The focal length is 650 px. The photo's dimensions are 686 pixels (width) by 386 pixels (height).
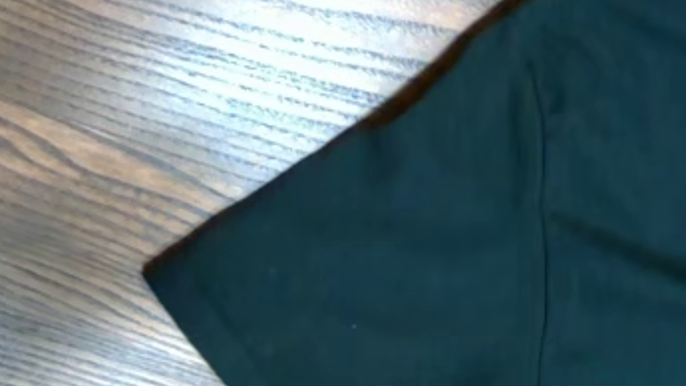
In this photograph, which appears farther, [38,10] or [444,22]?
[444,22]

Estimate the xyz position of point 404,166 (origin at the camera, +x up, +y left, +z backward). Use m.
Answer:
(0.011, -0.024, -0.271)

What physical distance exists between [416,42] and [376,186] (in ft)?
0.196

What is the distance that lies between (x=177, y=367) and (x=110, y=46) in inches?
5.03

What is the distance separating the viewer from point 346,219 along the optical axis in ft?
0.876

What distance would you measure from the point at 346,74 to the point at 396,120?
28mm

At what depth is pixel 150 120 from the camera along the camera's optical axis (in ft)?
0.769

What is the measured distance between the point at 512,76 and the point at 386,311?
0.112m

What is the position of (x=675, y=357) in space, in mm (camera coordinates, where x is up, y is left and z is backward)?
(-81, -162, -338)

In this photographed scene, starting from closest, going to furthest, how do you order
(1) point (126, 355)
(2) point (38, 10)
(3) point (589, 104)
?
(2) point (38, 10) → (1) point (126, 355) → (3) point (589, 104)

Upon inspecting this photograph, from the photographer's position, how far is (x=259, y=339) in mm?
263

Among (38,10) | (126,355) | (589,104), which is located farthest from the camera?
(589,104)

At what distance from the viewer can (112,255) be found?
23.8 centimetres

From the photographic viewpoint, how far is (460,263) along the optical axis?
0.946 ft

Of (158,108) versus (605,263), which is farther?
(605,263)

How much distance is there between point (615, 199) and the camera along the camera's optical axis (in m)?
0.310

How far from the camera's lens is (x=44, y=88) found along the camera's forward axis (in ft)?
0.721

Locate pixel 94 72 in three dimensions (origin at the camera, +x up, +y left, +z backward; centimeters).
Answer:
(4.4, 9.0, -22.5)

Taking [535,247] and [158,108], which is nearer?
[158,108]

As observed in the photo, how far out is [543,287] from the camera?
1.000 ft

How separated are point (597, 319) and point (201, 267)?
18.9 centimetres

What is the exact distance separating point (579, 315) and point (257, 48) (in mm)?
193

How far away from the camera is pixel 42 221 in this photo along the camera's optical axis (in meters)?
0.228
